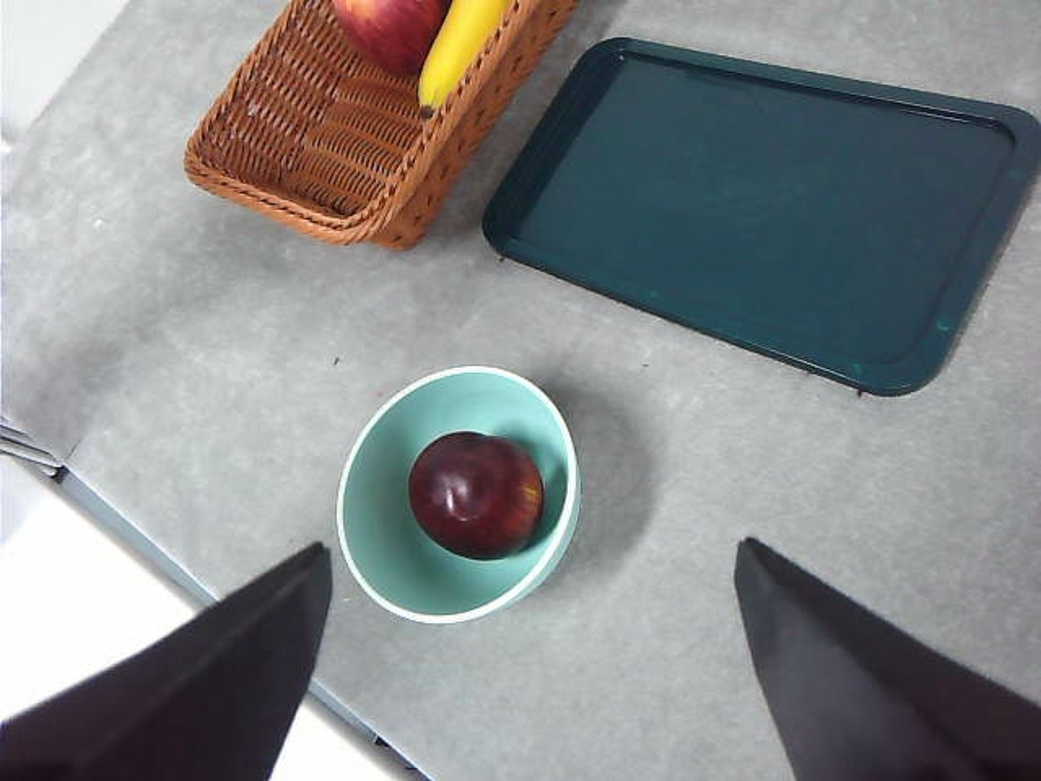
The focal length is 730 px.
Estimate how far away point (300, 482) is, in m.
0.436
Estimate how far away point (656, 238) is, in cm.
40.8
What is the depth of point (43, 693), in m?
0.445
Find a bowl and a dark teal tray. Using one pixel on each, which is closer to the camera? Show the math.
Bowl: pixel (378, 537), depth ~ 35.0 cm
Dark teal tray: pixel (765, 212), depth ~ 39.0 cm
Compare the depths: 35.0 < 39.0
Closer: bowl
